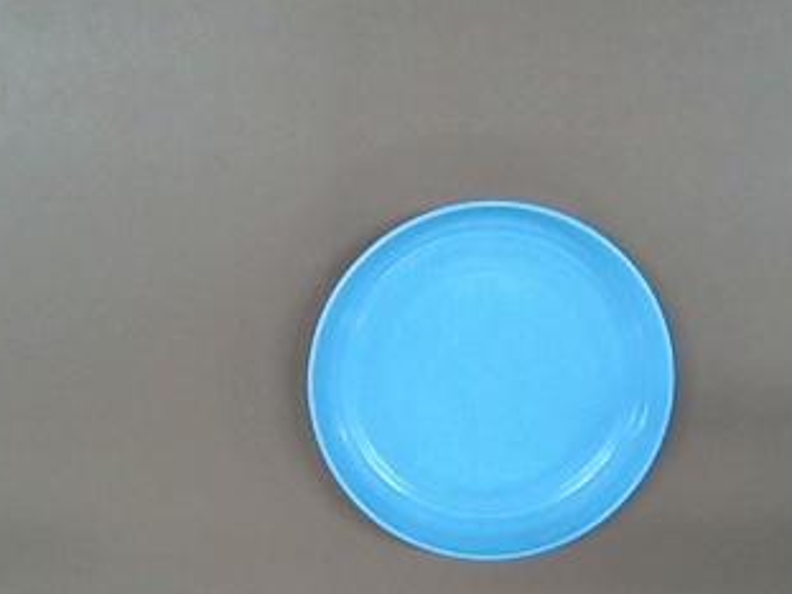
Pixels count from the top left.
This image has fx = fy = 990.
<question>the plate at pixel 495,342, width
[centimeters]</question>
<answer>19.6 cm</answer>
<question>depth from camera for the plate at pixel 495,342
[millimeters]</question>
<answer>541 mm</answer>
